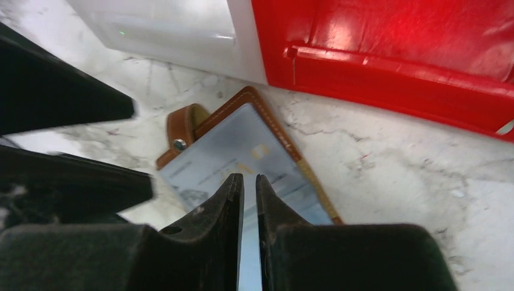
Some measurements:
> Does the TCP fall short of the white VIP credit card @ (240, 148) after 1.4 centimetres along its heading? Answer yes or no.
yes
